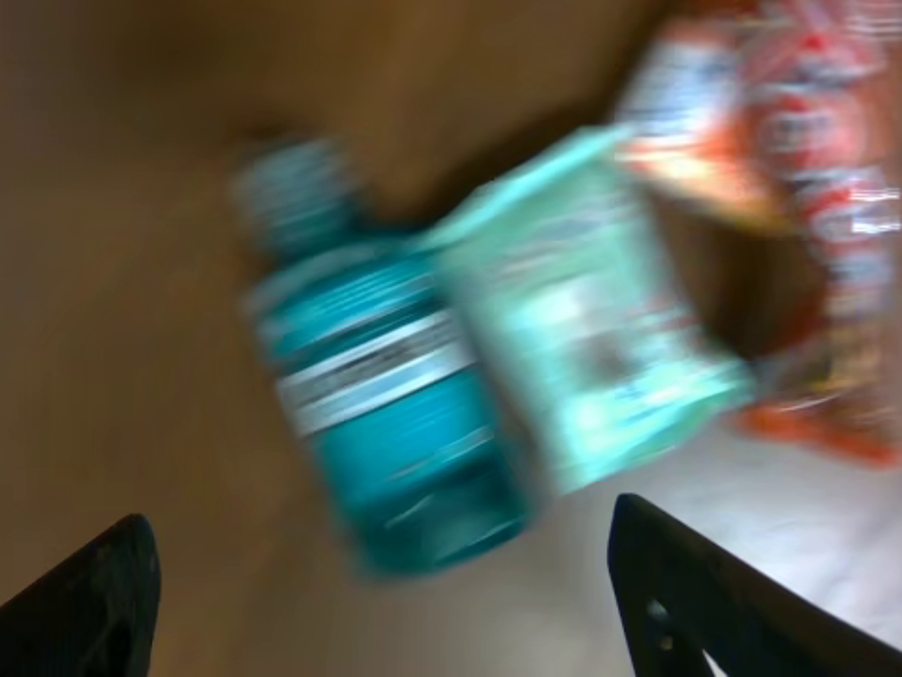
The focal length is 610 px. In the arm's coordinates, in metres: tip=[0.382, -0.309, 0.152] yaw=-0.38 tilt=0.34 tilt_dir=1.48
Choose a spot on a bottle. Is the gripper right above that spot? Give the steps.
Bottle: pixel (384, 407)
Going straight down, the gripper lands at: (405, 391)
Gap right in the image: about -0.009 m
Gap up in the image: about -0.006 m
Image right, in the arm's axes = (cos(yaw), sin(yaw)) = (cos(-0.38), sin(-0.38)) = (0.929, -0.371)
Image up, in the arm's axes = (-sin(yaw), cos(yaw)) = (0.371, 0.929)
Move = gap right * image right + gap up * image up = -0.009 * (0.929, -0.371) + (-0.006) * (0.371, 0.929) = (-0.011, -0.002) m
Target = tip + move = (0.382, -0.309) + (-0.011, -0.002) = (0.371, -0.311) m
Distance to move = sqrt((-0.011)^2 + (-0.002)^2) = 0.011 m
Lined up (within 0.02 m)? 0.011 < 0.02, so yes
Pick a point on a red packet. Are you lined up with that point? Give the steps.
Red packet: pixel (797, 207)
Going straight down, the gripper lands at: (405, 391)
Gap right in the image: about 0.144 m
Gap up in the image: about 0.070 m
Image right, in the arm's axes = (cos(yaw), sin(yaw)) = (cos(-0.38), sin(-0.38)) = (0.929, -0.371)
Image up, in the arm's axes = (-sin(yaw), cos(yaw)) = (0.371, 0.929)
Move = gap right * image right + gap up * image up = 0.144 * (0.929, -0.371) + 0.070 * (0.371, 0.929) = (0.160, 0.012) m
Target = tip + move = (0.382, -0.309) + (0.160, 0.012) = (0.542, -0.297) m
Distance to move = sqrt(0.160^2 + 0.012^2) = 0.160 m
Lined up (within 0.02 m)? 0.160 >= 0.02, so no
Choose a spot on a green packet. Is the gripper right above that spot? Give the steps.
Green packet: pixel (589, 339)
Going straight down, the gripper lands at: (405, 391)
Gap right in the image: about 0.067 m
Gap up in the image: about 0.021 m
Image right, in the arm's axes = (cos(yaw), sin(yaw)) = (cos(-0.38), sin(-0.38)) = (0.929, -0.371)
Image up, in the arm's axes = (-sin(yaw), cos(yaw)) = (0.371, 0.929)
Move = gap right * image right + gap up * image up = 0.067 * (0.929, -0.371) + 0.021 * (0.371, 0.929) = (0.070, -0.005) m
Target = tip + move = (0.382, -0.309) + (0.070, -0.005) = (0.452, -0.314) m
Distance to move = sqrt(0.070^2 + (-0.005)^2) = 0.070 m
Lined up (within 0.02 m)? 0.070 >= 0.02, so no
